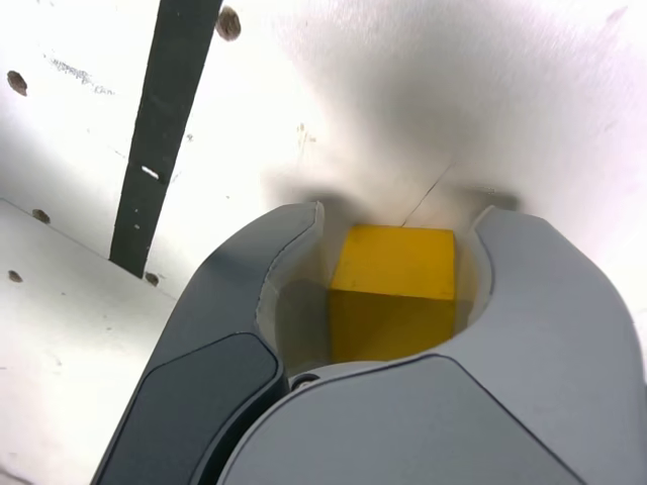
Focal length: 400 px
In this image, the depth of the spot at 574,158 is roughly 0.124 m.
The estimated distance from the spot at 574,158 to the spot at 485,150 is 0.027 m.
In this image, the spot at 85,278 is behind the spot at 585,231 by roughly 0.088 m.
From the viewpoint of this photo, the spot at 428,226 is 0.150 m away.
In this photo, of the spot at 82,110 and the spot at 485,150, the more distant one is the spot at 82,110.
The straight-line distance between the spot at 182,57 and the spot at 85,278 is 0.149 m.
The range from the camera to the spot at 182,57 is 0.137 m.
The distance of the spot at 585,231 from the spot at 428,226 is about 0.053 m.
